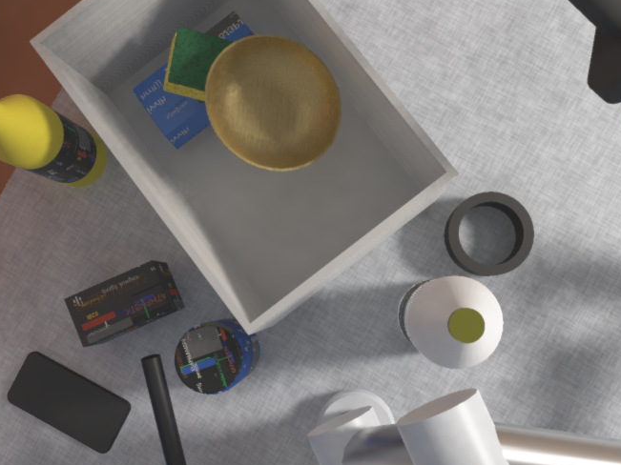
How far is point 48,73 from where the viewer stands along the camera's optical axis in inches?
45.88

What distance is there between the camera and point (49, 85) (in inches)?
46.67

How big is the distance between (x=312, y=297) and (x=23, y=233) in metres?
0.388

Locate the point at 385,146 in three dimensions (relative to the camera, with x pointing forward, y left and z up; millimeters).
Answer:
(989, -95, 109)

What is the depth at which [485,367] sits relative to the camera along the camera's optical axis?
964 millimetres

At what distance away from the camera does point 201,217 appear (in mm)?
997

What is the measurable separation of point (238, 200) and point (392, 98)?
29.7cm

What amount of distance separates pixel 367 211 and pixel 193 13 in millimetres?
333

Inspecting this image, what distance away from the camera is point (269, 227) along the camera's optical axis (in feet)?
3.251

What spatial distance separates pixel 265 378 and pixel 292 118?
1.074 feet

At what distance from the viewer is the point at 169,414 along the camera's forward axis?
853 mm

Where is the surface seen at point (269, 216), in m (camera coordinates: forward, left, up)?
(0.992, 0.052, 0.020)

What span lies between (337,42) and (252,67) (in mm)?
127

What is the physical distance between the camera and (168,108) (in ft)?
3.133

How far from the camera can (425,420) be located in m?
0.611

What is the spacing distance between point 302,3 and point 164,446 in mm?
504

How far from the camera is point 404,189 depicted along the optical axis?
3.229 ft

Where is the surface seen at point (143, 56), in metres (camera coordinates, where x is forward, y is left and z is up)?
(0.992, 0.213, 0.225)
